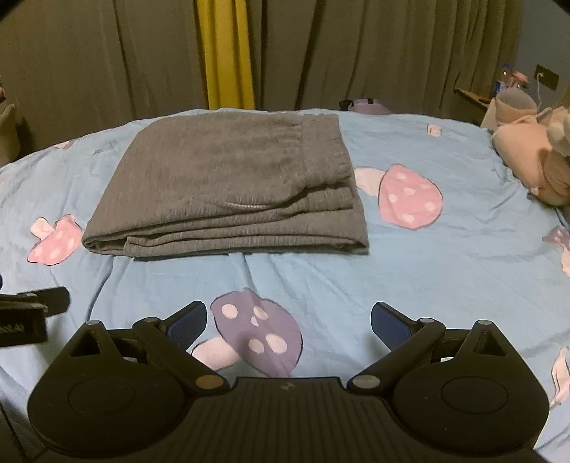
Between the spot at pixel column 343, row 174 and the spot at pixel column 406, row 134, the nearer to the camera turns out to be the spot at pixel column 343, row 174.
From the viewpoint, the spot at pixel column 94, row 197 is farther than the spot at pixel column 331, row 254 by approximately 6.7 cm.
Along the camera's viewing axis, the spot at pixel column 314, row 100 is 118.4 cm out.
